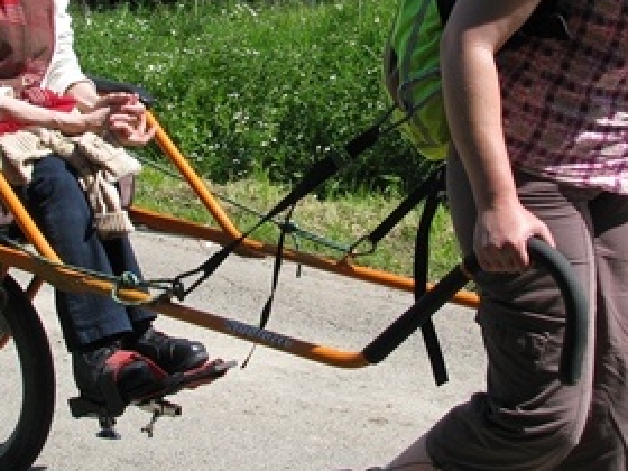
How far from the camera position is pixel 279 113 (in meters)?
7.92

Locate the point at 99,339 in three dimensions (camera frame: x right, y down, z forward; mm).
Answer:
(-582, 281, 3720)

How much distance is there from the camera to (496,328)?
2765mm

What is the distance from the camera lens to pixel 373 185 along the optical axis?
734 cm

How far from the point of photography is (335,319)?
18.6 ft

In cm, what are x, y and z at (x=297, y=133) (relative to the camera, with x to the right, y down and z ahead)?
(-10, -59, 784)

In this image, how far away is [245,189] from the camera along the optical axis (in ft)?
24.9

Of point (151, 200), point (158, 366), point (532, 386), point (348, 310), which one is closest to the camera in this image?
point (532, 386)

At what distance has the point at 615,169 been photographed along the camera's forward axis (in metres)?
2.79

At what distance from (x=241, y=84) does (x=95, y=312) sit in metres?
4.70

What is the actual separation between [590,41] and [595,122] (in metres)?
0.17

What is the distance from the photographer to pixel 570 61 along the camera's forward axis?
8.80 ft

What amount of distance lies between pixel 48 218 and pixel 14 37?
612mm

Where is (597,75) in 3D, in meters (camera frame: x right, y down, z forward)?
(0.57, -0.32, 2.69)

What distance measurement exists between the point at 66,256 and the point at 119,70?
5501mm

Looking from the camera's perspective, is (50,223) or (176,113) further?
(176,113)

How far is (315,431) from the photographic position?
443cm

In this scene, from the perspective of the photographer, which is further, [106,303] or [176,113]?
[176,113]

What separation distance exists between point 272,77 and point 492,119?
5.72m

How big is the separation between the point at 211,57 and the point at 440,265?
307 centimetres

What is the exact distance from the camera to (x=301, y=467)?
4.17m

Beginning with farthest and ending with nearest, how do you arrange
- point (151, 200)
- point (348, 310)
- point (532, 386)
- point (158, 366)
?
point (151, 200), point (348, 310), point (158, 366), point (532, 386)

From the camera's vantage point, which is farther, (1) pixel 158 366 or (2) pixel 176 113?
(2) pixel 176 113
